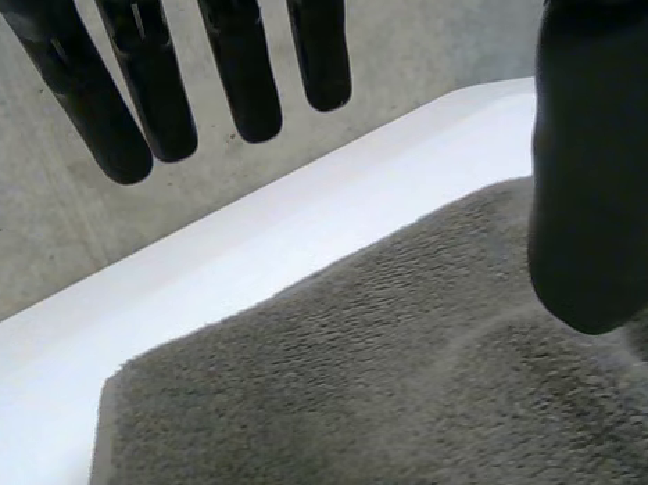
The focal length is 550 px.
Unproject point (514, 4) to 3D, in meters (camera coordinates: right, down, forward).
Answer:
(0.352, -0.442, 1.008)

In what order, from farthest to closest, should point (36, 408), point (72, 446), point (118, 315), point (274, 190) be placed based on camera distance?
point (274, 190)
point (118, 315)
point (36, 408)
point (72, 446)

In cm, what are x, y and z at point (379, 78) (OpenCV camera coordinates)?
(8.5, -25.3, 83.6)

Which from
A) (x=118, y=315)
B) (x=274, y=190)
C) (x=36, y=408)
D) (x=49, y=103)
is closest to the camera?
(x=36, y=408)

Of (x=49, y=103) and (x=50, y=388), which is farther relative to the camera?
(x=49, y=103)

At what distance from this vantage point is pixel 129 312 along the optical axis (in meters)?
0.456

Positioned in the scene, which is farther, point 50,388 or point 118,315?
point 118,315

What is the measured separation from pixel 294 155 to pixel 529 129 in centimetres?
32.3

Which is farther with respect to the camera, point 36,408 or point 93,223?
point 93,223

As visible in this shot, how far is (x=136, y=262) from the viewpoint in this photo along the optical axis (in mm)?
595

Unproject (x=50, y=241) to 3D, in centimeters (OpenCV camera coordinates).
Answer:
(-29.8, -0.1, 58.3)

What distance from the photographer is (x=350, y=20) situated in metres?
0.789

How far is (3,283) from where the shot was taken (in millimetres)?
560

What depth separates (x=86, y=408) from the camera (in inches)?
13.06

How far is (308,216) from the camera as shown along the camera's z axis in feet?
1.746

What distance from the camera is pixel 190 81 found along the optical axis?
658 mm

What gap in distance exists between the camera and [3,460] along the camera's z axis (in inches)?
12.12

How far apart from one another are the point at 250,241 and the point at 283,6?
0.371 m

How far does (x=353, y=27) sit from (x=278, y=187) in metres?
0.285

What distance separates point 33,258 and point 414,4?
666 millimetres

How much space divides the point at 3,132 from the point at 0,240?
0.365 feet

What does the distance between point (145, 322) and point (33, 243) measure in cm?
23.3

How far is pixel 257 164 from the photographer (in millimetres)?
726
